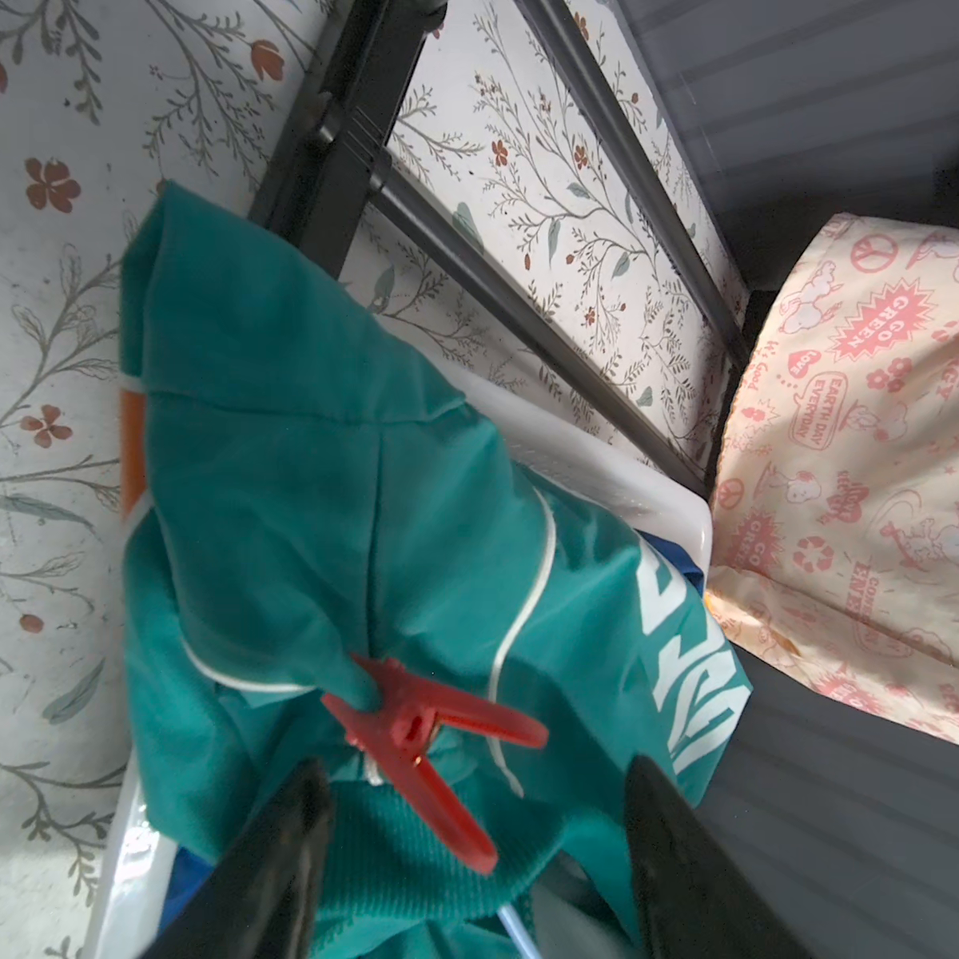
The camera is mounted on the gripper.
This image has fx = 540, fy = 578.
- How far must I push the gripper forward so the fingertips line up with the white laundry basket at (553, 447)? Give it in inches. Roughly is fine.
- 6 inches
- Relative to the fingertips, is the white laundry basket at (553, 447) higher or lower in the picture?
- higher
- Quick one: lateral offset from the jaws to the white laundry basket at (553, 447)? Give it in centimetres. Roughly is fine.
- right: 4 centimetres
